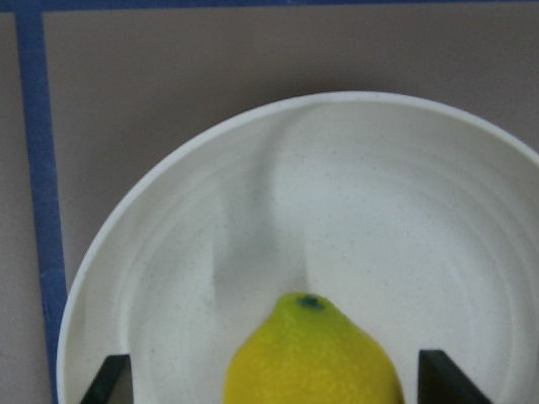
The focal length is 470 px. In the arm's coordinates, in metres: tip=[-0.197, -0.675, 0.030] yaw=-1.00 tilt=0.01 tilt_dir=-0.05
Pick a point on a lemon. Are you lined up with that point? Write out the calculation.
Lemon: pixel (316, 377)
Going straight down, the gripper lands at: (272, 366)
Error right in the image ≈ 0.010 m
Error up in the image ≈ 0.010 m (as if seen from straight overhead; perspective puts the point's pixel below the landing spot)
Image right, in the arm's axes = (cos(yaw), sin(yaw)) = (cos(-1.00), sin(-1.00)) = (0.540, -0.841)
Image up, in the arm's axes = (-sin(yaw), cos(yaw)) = (0.841, 0.540)
Move = error right × image right + error up × image up = 0.010 × (0.540, -0.841) + 0.010 × (0.841, 0.540) = (0.014, -0.003) m
Target = tip + move = (-0.197, -0.675) + (0.014, -0.003) = (-0.183, -0.678) m
Distance to move = √(0.014² + (-0.003)²) = 0.014 m
Lined up (within 0.02 m)? 0.014 < 0.02, so yes
